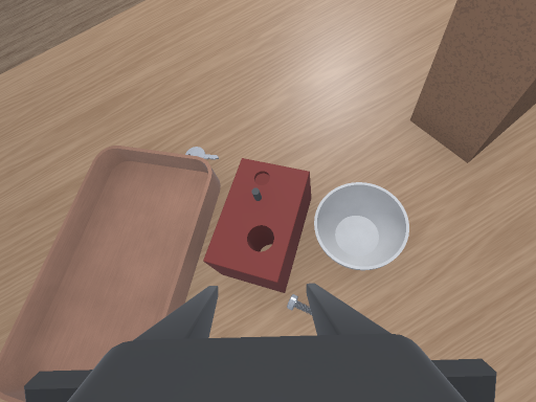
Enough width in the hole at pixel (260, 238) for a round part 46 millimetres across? No
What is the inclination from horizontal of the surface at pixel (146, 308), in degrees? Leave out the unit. 0
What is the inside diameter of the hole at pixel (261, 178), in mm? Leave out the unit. 16
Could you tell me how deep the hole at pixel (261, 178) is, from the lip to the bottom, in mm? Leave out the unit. 5
